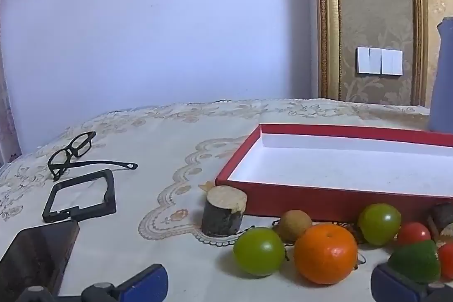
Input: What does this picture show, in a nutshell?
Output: It shows a cloth-covered table with a red and white tray, colorful fruit-like items, a pair of glasses and a few other small objects, seen from a gripper's camera.
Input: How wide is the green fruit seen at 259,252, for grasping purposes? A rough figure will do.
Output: 3 centimeters
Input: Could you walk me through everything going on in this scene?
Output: A table covered with a pale, floral-patterned cloth holds a shallow white tray with red sides, with a cluster of round green, orange, red and brown items that look like fruit and vegetables in front of it, beside a small piece of wood with bark. On the left are a pair of black-framed glasses, a black square frame and a dark phone-like object. Behind the table are a plain pale wall and a patterned panel with gold trim and white switches, and parts of the gripper show at the bottom edge.
